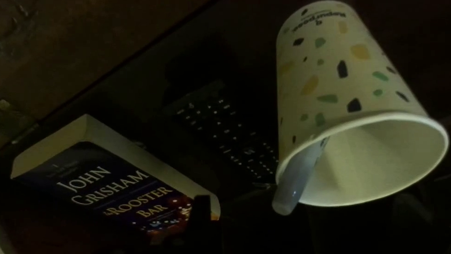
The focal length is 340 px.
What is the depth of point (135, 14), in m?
0.220
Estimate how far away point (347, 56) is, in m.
0.177
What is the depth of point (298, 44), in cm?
20.3
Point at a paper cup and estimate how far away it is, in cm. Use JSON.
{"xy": [335, 75], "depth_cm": 17.2}
